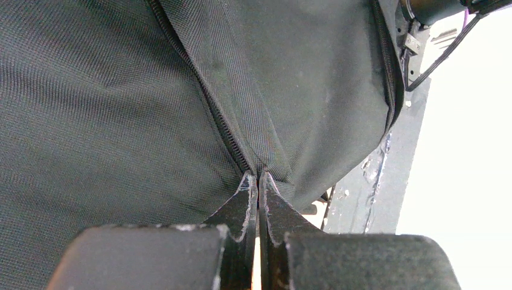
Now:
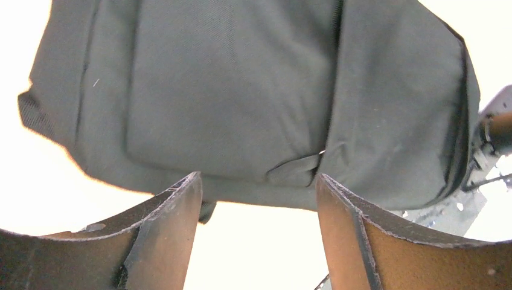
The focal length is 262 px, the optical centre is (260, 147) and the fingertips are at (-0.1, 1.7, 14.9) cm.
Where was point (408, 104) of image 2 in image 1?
[316, 34]
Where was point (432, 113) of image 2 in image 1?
[346, 30]
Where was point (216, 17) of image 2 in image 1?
out of view
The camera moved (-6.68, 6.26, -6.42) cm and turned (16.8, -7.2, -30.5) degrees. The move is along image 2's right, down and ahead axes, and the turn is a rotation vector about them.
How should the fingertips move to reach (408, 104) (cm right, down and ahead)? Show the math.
Same point in image 1: (316, 34)
Lens distortion: small
Corrected for the turn = (316, 34) rotated by (-16.8, 7.2, 30.5) degrees = (376, 161)
Parallax in y = 161 − 104 = 57 px
Pixels from centre = 161 − 147 = 14 px
Depth = (focal length × move down − pixels from centre × move ahead) ÷ parallax = (262 × 6.26 − 14 × (-6.42)) ÷ 57 = (1640.12 − (-89.88)) ÷ 57 = 1730 ÷ 57 = 30.4 cm
Right of the camera ≈ 17.3 cm
Down from the camera ≈ -5.1 cm
From the fingertips = (right, down, depth) − fingertips = (17.3, -5.1, 30.4) − (-0.1, 1.7, 14.9) = (17.4, -6.8, 15.5) cm
If I closed now, would that point be between the fingertips? no
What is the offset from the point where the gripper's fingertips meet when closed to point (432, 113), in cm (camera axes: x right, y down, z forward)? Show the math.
Same point in image 1: (346, 30)
Lens distortion: small
Corrected for the turn = (346, 30) rotated by (-16.8, 7.2, 30.5) degrees = (406, 173)
Parallax in y = 173 − 113 = 60 px
Pixels from centre = 173 − 147 = 26 px
Depth = (focal length × move down − pixels from centre × move ahead) ÷ parallax = (262 × 6.26 − 26 × (-6.42)) ÷ 60 = (1640.12 − (-166.92)) ÷ 60 = 1807.04 ÷ 60 = 30.1 cm
Right of the camera ≈ 19.9 cm
Down from the camera ≈ -4.0 cm
From the fingertips = (right, down, depth) − fingertips = (19.9, -4.0, 30.1) − (-0.1, 1.7, 14.9) = (20.0, -5.7, 15.2) cm
If I closed now, would that point be between the fingertips? no
